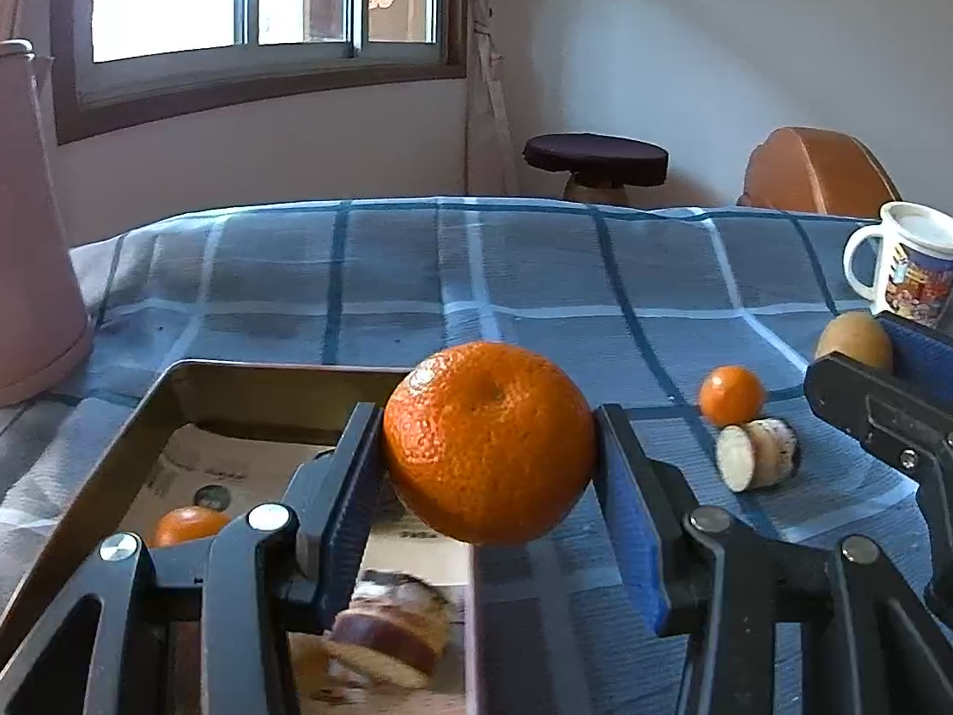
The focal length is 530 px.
Tell me how wide the orange at (490, 449) is. Tell me briefly. Answer: Somewhere near 0.044m.
Depth of the orange at (490, 449) from the viewer? Tell me briefly. Answer: Depth: 0.098m.
